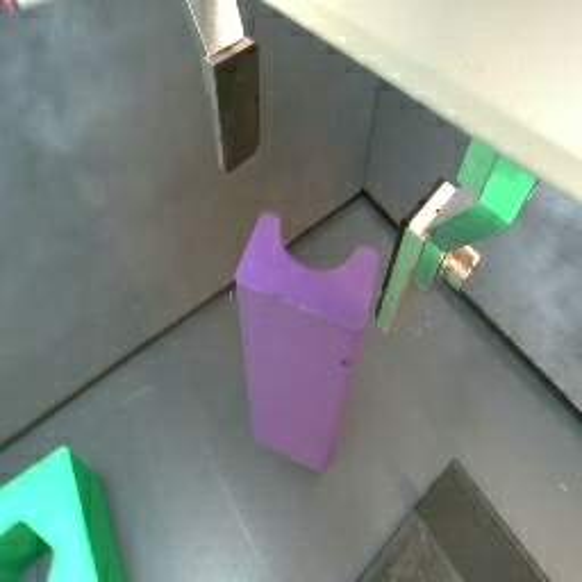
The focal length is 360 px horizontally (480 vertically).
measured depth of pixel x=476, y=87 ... 0.063 m
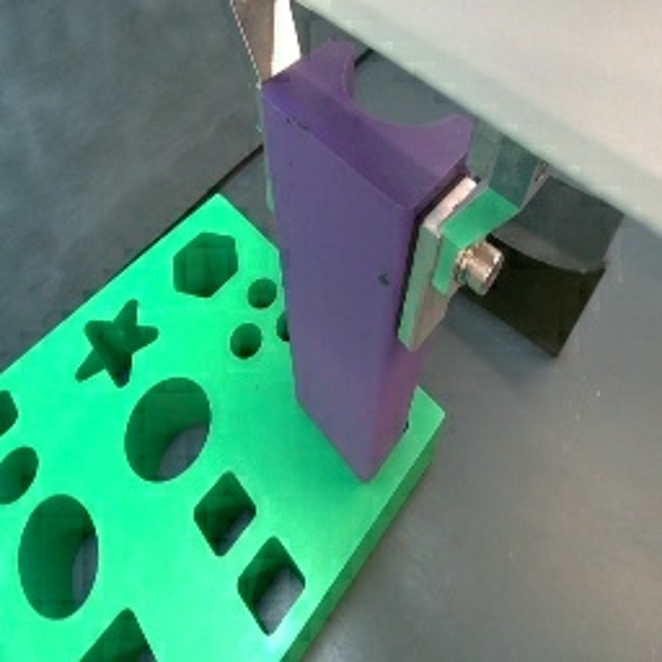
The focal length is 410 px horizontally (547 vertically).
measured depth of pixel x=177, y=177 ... 0.392 m
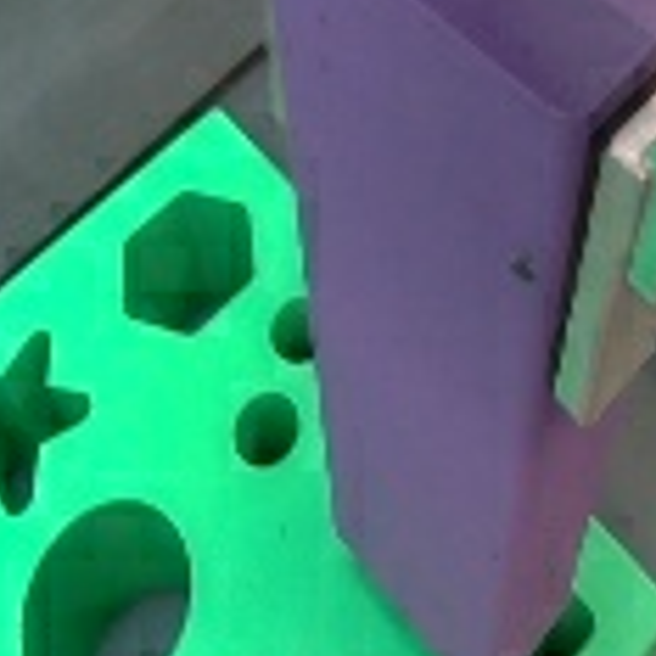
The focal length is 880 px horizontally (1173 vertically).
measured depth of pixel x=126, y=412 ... 0.300 m
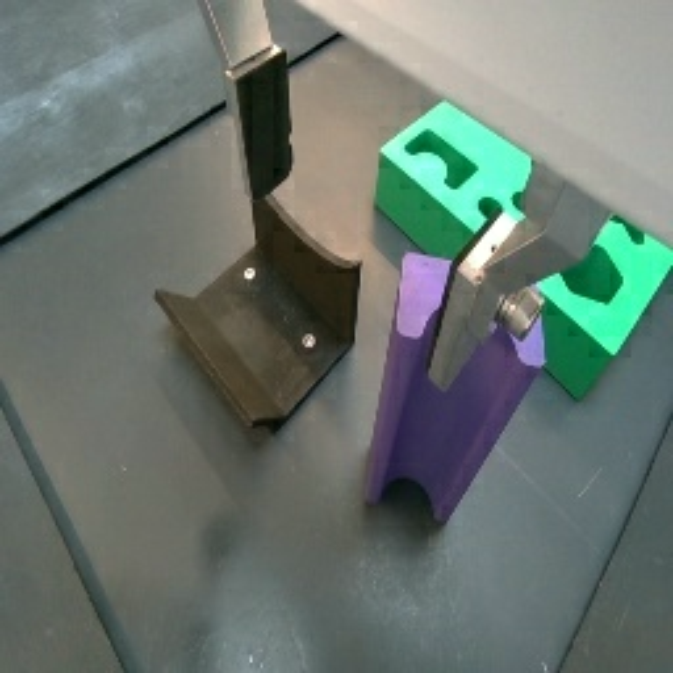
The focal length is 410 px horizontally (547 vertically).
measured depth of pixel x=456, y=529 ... 0.278 m
